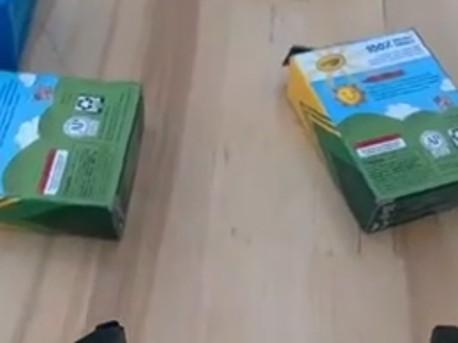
Before I do anything, I need to know how wide the box @ column 416, row 160 is. (Unit: mm) Answer: 76 mm
How far into the scene is the box @ column 416, row 160, counting from the camera? (Unit: mm) Answer: 260 mm
